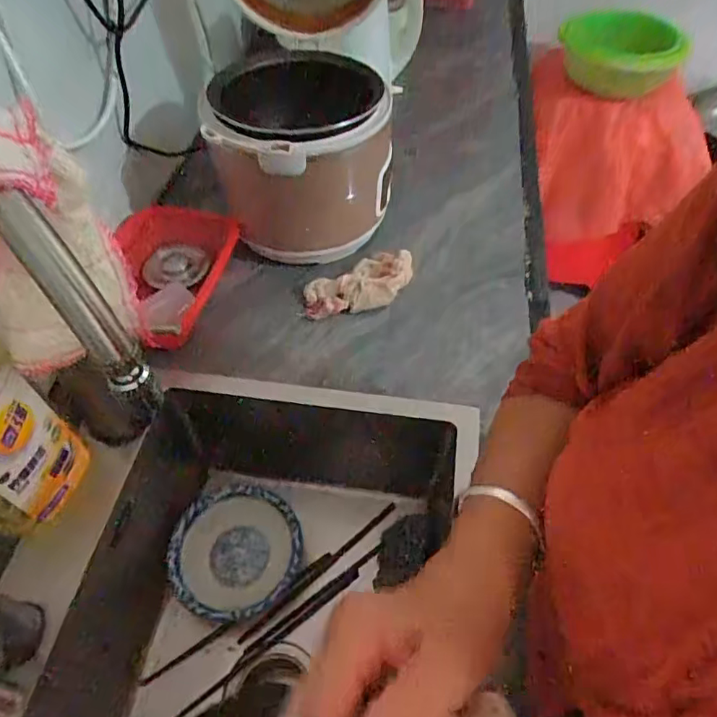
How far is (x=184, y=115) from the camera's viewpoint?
0.86 meters

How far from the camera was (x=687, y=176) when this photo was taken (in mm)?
1244

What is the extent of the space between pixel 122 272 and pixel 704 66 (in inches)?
45.62

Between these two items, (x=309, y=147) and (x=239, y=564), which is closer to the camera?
(x=309, y=147)

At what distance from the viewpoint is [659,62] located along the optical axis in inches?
36.61

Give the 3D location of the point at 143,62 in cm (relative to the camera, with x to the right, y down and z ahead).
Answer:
(-30.9, -42.5, 78.0)

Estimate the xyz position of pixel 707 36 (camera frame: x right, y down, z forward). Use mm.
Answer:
(629, -580, 977)

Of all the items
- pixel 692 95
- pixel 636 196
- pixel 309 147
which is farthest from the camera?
pixel 636 196

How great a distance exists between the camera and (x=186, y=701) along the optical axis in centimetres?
59.6

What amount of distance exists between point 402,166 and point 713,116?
0.77 metres

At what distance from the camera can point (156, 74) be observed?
79.0 cm

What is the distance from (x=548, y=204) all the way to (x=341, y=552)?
0.81 m

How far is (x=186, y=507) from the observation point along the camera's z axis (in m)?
0.67

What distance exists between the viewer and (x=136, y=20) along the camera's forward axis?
2.339ft

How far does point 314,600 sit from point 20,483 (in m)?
0.37

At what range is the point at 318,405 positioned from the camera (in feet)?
2.00

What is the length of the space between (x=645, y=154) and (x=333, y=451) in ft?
3.09

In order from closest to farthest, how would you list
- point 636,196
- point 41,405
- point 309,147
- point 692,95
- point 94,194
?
point 41,405 < point 309,147 < point 94,194 < point 692,95 < point 636,196

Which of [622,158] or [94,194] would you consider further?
[622,158]

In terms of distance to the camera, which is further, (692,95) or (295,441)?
(692,95)

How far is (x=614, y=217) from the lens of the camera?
123.0 centimetres

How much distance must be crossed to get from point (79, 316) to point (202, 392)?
0.36 meters

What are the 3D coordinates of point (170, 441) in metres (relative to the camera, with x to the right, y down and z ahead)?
(-0.222, 0.098, 0.642)
